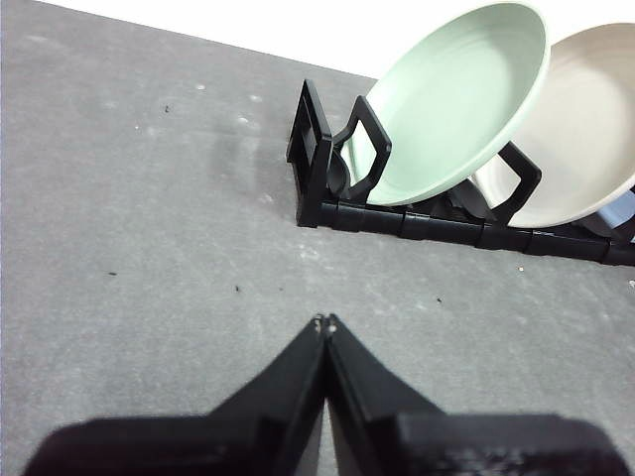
(1) So how far away from us is the spot at [237, 123] in this picture?
[A] 243 millimeters [B] 477 millimeters
Solution: [B] 477 millimeters
(2) So how far away from us is the spot at [197, 25] in this picture?
[A] 1462 millimeters [B] 672 millimeters [C] 456 millimeters [D] 991 millimeters
Solution: [B] 672 millimeters
(3) So how far away from us is the spot at [38, 379] in this picture?
[A] 50 millimeters [B] 210 millimeters [C] 431 millimeters [D] 102 millimeters
Solution: [B] 210 millimeters
(4) So how far away from us is the spot at [535, 333] in this picture?
[A] 325 millimeters [B] 714 millimeters
Solution: [A] 325 millimeters
(5) So how far away from us is the spot at [6, 368] in this picture?
[A] 839 millimeters [B] 210 millimeters [C] 420 millimeters [D] 105 millimeters
Solution: [B] 210 millimeters
(6) So how far away from us is the spot at [210, 241] in this picture?
[A] 318 millimeters [B] 151 millimeters
Solution: [A] 318 millimeters
